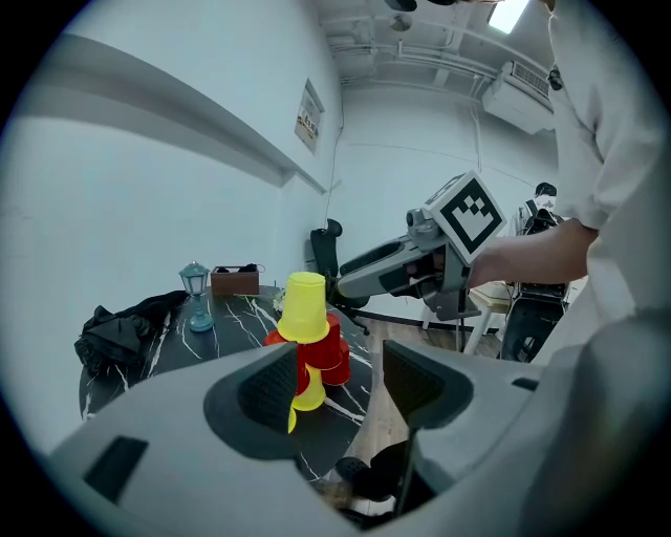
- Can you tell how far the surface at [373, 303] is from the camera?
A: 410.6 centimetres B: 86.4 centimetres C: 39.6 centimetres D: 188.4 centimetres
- D
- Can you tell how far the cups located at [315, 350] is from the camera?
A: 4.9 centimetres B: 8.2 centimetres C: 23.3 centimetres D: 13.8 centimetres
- C
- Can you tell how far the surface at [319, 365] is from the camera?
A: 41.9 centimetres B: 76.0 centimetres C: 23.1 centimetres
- C
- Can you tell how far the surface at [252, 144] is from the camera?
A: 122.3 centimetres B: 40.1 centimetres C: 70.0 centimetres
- C
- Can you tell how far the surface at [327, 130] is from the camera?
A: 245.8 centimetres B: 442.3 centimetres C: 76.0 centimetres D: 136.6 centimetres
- D
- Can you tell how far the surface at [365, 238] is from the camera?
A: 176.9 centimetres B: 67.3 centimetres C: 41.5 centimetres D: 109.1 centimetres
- A
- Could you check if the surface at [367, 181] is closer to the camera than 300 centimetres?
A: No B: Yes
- B
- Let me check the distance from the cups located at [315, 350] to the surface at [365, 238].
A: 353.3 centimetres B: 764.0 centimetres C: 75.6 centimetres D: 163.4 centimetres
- D
